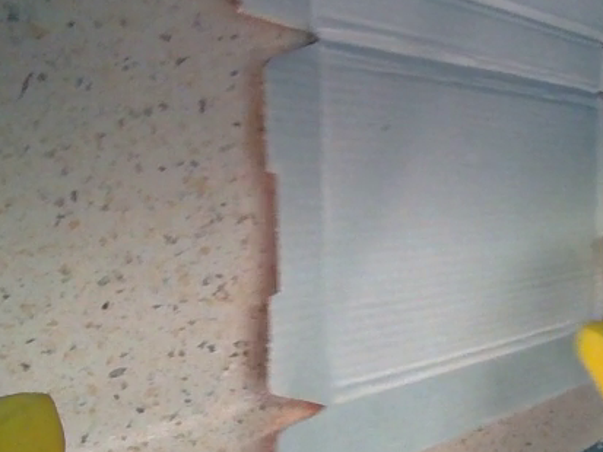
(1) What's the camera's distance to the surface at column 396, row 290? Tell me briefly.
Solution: The camera is 22.5 cm from the surface at column 396, row 290.
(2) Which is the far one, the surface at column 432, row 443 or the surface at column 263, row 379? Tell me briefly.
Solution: The surface at column 432, row 443 is more distant.
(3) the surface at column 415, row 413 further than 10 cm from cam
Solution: yes
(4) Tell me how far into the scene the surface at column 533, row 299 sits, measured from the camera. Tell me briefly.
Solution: The surface at column 533, row 299 sits about 28.1 cm away.
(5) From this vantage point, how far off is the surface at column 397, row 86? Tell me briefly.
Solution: Depth: 21.8 cm.
